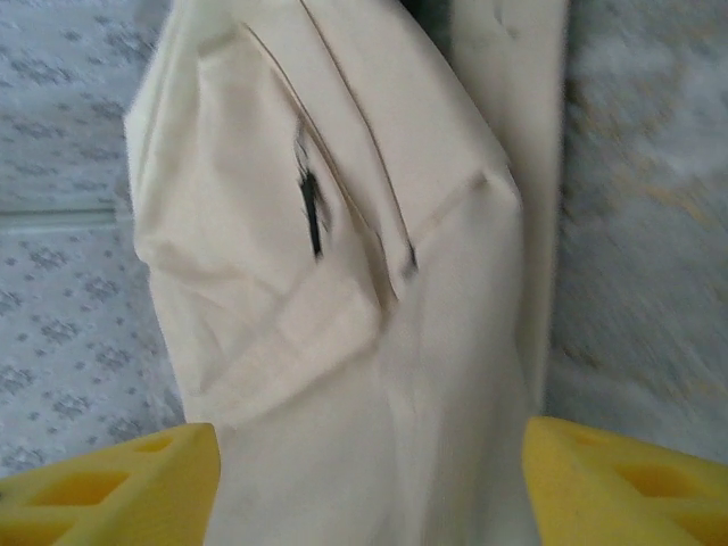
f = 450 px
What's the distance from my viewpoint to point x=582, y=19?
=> Looks like 0.131 m.
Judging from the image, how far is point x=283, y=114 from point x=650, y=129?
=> Best guess: 0.161 m.
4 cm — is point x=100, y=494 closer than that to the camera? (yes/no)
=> no
